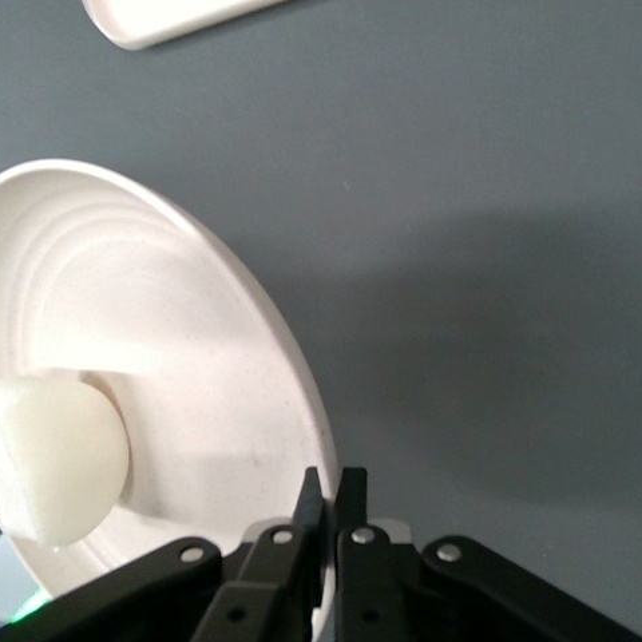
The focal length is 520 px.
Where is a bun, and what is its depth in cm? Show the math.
Position in the image: (47, 456)
Edge pixels: (28, 376), (82, 539)
Apparent size = √((82 − 28)² + (539 − 376)²) = 172 px
Physical size ≈ 6.4 cm
Distance = focal length × physical size / apparent size = 520 × 6.4 / 172 = 19.3 cm
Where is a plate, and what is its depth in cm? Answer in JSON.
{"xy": [194, 360], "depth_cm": 17.7}
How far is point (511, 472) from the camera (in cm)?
39.5
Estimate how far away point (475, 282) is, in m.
0.352
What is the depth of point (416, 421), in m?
0.408
